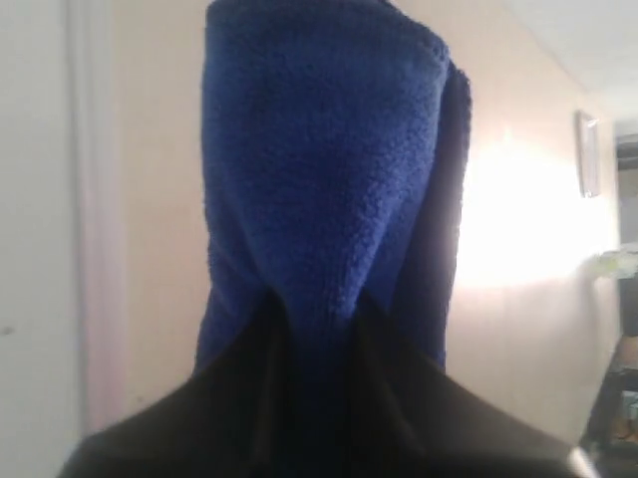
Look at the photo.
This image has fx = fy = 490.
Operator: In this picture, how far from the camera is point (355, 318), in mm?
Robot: approx. 99 millimeters
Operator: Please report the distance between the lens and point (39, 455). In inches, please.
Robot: approx. 6.1 inches
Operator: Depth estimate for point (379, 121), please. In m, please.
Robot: approx. 0.107 meters
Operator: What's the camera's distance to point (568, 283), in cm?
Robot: approx. 82.4 centimeters
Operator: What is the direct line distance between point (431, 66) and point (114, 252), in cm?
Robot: approx. 13.0 centimeters
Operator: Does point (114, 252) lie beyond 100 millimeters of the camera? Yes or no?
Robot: yes
